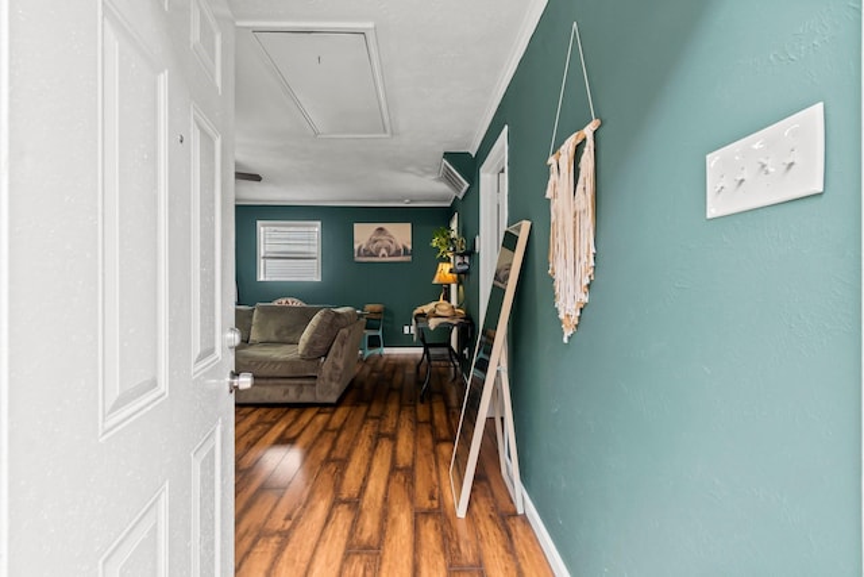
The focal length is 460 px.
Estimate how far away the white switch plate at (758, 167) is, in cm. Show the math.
Edges: (705, 175), (825, 147)
Physical size ~ 18.6 cm
Size in pixels = sqrt((825 - 705)**2 + (175 - 147)**2) = 123 px
Depth = focal length * physical size / size in pixels = 460 * 18.6 / 123 = 69.6 cm
